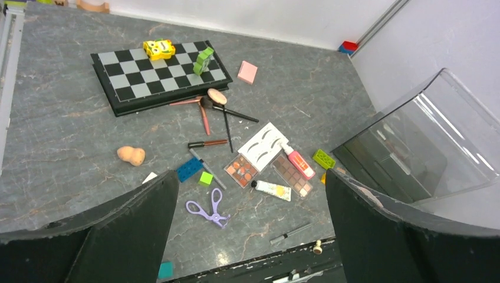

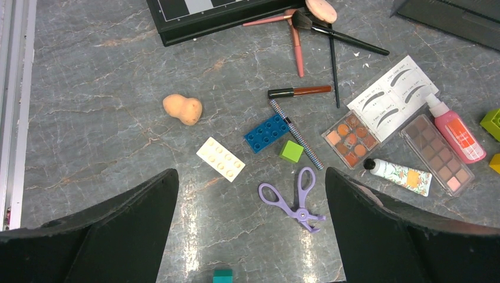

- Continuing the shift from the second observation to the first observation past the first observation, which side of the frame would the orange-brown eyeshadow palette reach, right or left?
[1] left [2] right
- 1
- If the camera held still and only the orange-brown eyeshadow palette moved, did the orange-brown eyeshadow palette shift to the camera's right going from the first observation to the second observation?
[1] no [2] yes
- 2
